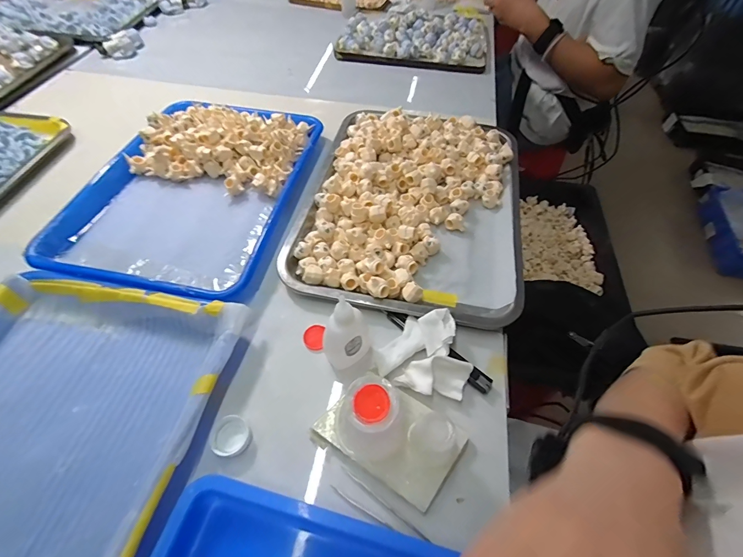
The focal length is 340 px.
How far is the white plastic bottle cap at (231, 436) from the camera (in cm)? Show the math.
Edges: (231, 414), (231, 457)
True size ≈ 3.5 cm
Size in pixels = 457 − 414 = 43 px
Distance = focal length × true size ÷ size in pixels = 340 × 3.5 ÷ 43 = 27.7 cm
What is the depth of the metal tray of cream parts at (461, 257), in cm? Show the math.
Edges: (276, 260), (522, 260)
True size ≈ 31.2 cm
Size in pixels = 522 − 276 = 246 px
Distance = focal length × true size ÷ size in pixels = 340 × 31.2 ÷ 246 = 43.1 cm
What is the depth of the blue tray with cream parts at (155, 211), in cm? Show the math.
Edges: (25, 258), (322, 125)
True size ≈ 41.8 cm
Size in pixels = √((322 − 25)² + (258 − 125)²) = 325 px
Distance = focal length × true size ÷ size in pixels = 340 × 41.8 ÷ 325 = 43.7 cm
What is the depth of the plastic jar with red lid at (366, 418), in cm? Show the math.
Edges: (370, 374), (370, 461)
True size ≈ 6.7 cm
Size in pixels = 461 − 374 = 87 px
Distance = focal length × true size ÷ size in pixels = 340 × 6.7 ÷ 87 = 26.2 cm
